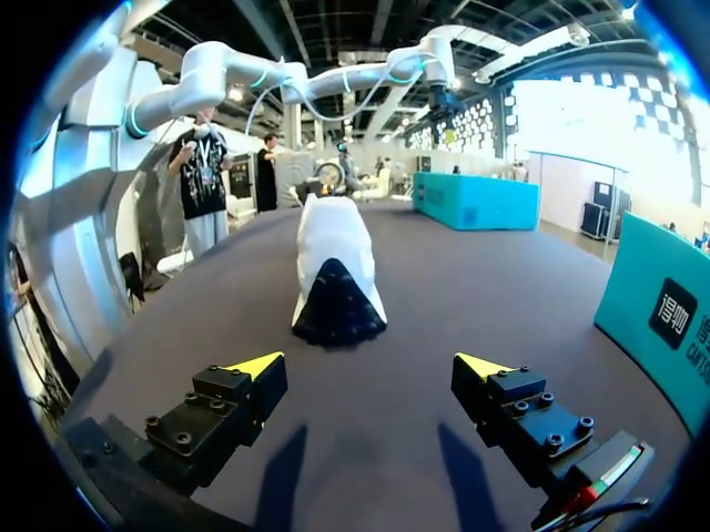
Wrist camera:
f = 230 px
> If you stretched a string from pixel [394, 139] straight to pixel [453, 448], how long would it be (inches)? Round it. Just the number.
308
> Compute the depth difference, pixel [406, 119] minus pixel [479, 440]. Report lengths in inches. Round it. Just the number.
242
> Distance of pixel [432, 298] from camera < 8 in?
no
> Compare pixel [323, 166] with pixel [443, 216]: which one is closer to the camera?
pixel [443, 216]
